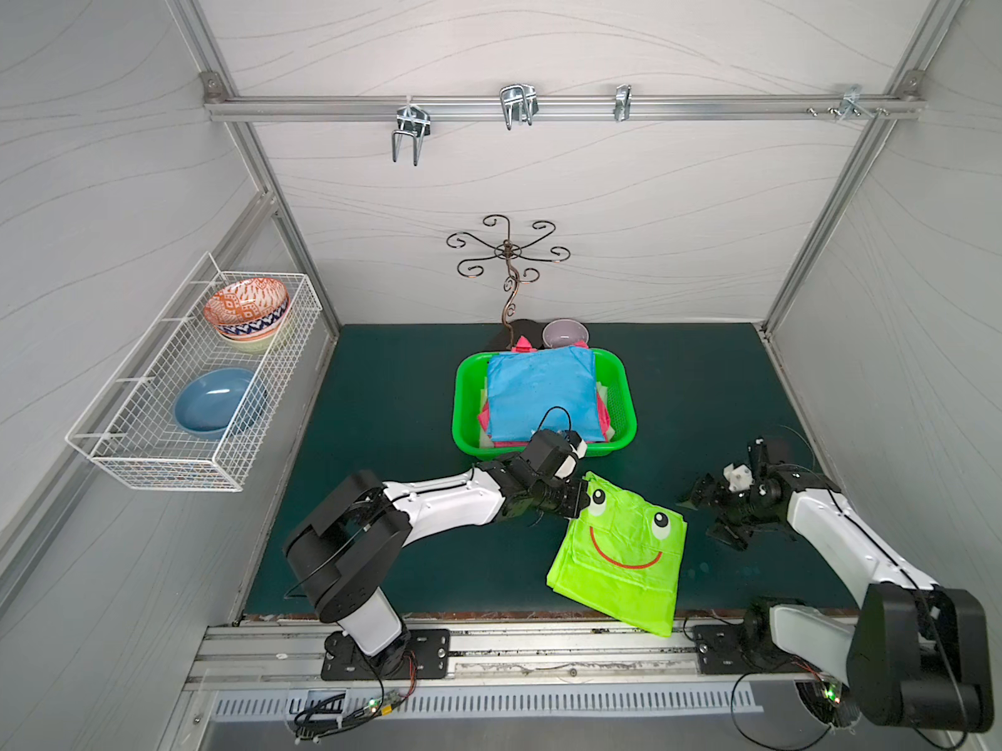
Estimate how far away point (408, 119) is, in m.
0.795
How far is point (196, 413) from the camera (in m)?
0.658
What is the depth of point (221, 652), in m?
0.766
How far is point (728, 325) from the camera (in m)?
1.205
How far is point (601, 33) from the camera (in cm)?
75.7
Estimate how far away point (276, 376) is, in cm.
68.7
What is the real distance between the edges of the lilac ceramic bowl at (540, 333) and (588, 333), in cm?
12.1
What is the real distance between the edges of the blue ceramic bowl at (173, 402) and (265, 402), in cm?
13.6
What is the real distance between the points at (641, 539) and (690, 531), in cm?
10.0
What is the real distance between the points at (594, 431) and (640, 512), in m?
0.185
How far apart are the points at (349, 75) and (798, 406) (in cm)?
119.1
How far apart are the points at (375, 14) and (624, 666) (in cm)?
113.0
